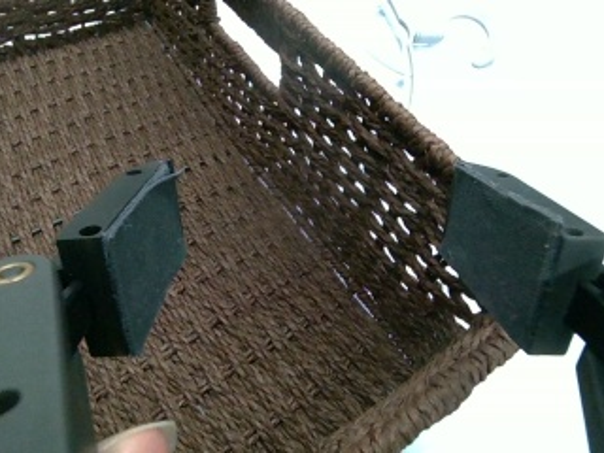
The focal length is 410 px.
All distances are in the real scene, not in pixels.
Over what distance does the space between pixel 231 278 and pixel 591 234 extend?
7.07 inches

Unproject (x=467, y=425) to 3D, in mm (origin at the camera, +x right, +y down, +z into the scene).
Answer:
(80, 97, 200)

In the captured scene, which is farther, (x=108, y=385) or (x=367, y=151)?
(x=108, y=385)

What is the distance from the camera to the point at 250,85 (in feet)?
0.786

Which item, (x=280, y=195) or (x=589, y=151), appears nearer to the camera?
(x=280, y=195)

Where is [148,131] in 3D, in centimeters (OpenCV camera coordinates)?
(-10.8, -6.7, 28.3)

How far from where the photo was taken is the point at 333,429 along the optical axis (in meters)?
0.191

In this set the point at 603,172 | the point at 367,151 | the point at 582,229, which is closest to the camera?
the point at 582,229

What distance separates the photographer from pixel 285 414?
19.2 centimetres

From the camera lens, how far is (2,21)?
0.301 metres

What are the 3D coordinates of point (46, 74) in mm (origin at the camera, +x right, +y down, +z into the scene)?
(-195, -116, 304)

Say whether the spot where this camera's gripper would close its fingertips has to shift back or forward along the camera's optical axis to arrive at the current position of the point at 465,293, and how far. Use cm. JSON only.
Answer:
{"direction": "forward", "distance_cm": 4.7}

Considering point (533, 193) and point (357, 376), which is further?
point (357, 376)

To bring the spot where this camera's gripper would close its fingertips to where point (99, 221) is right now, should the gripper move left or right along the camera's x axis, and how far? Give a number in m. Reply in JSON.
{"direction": "left", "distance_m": 0.041}

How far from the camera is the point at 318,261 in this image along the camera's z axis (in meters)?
0.239

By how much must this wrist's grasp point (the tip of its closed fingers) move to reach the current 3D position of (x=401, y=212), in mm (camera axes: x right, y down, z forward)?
(38, -1, 59)

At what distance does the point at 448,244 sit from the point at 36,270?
0.098 m

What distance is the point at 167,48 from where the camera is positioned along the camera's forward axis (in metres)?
0.335

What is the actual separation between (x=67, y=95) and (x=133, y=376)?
217mm

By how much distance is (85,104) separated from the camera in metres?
0.291

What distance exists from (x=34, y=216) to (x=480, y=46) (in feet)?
1.287

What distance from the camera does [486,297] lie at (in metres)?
0.098

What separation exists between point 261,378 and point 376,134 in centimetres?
12.7

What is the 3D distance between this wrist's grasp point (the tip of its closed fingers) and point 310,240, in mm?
138

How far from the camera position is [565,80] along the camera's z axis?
371 millimetres

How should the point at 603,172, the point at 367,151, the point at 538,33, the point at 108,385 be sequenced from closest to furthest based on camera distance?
the point at 367,151 < the point at 108,385 < the point at 603,172 < the point at 538,33
